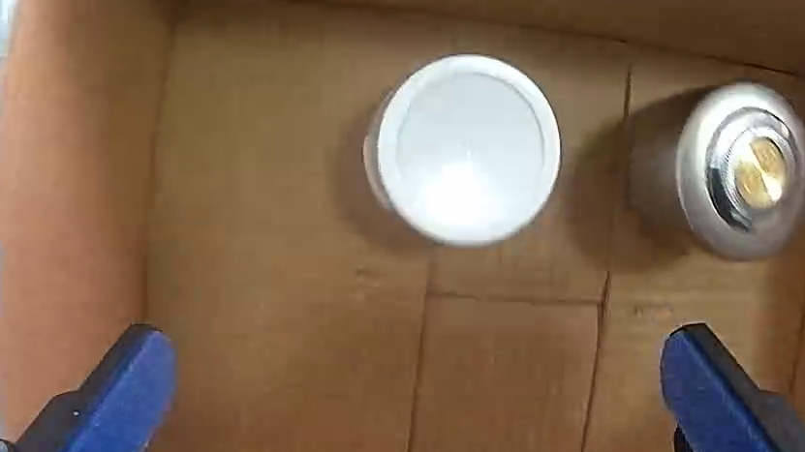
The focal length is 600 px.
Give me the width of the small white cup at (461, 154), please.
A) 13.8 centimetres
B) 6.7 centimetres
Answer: B
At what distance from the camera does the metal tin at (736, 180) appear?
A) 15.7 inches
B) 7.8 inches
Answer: B
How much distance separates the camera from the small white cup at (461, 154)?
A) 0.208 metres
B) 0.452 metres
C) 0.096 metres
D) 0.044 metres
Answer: A
